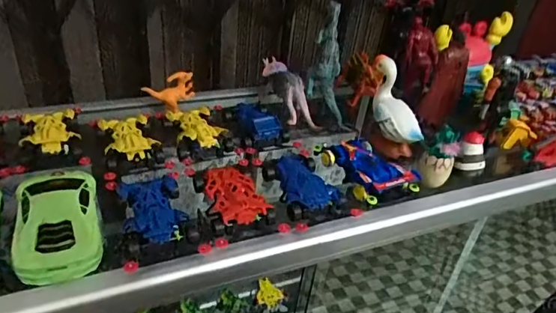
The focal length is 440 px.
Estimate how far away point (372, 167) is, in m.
0.598
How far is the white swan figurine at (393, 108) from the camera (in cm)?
65.9
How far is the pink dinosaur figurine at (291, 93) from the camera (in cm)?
74.9
